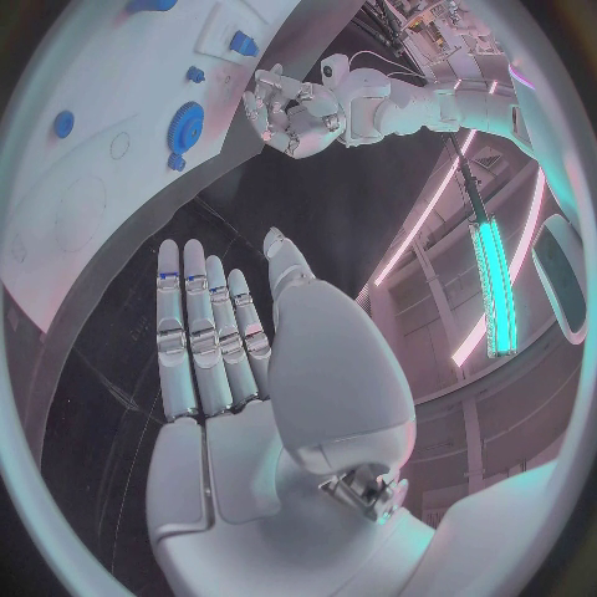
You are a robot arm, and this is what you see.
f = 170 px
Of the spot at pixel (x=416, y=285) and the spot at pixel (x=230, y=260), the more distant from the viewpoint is the spot at pixel (x=416, y=285).
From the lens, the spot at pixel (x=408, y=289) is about 2.5 m away.
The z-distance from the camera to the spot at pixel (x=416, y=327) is 2.1 m.
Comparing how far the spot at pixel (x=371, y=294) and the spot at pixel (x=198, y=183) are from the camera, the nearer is the spot at pixel (x=198, y=183).
